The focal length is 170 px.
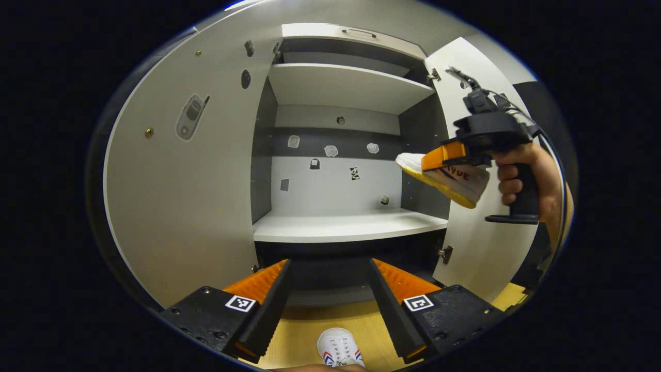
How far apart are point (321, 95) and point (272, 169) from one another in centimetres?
34.0

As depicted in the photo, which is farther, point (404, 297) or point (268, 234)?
point (268, 234)

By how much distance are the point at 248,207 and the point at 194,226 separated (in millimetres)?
152

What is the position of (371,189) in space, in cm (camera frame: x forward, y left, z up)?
(59.1, -14.9, -0.6)

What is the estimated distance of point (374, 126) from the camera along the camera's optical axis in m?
0.584

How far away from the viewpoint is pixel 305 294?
1.107 feet

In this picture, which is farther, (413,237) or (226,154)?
(413,237)

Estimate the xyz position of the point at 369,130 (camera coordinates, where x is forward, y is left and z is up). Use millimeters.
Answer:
(582, -149, 246)

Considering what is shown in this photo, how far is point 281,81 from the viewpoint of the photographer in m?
0.379

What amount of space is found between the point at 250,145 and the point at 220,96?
140 millimetres

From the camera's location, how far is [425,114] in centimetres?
42.7

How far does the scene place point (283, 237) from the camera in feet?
0.934

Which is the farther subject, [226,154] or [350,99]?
[350,99]

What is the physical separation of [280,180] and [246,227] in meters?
0.320

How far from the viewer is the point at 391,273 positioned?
0.371ft

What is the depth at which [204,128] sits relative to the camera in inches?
4.70

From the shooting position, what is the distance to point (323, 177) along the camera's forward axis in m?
0.568

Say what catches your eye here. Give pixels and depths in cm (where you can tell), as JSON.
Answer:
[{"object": "yellow sole", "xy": [458, 197]}, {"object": "grey two-door shoe cabinet", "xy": [341, 227], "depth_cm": 35.7}, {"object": "yellow wooden floor", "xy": [304, 325]}]
